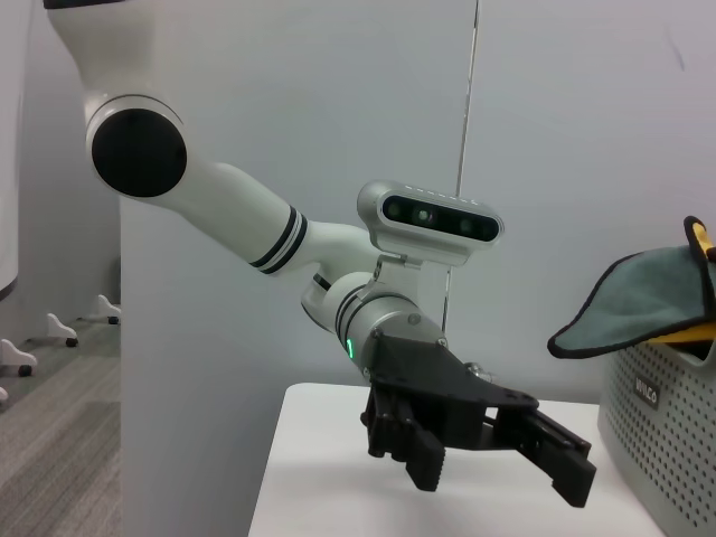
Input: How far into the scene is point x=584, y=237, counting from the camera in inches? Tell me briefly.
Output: The depth of point x=584, y=237 is 33.8 inches.
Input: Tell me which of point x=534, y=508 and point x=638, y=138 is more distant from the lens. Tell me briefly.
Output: Between point x=638, y=138 and point x=534, y=508, the one that lies farther from the camera is point x=638, y=138.
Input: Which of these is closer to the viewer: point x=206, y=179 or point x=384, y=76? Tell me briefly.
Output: Of point x=206, y=179 and point x=384, y=76, the lower depth value goes to point x=206, y=179.
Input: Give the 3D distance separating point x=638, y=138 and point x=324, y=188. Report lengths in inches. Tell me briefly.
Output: The straight-line distance between point x=638, y=138 and point x=324, y=188 is 15.2 inches.
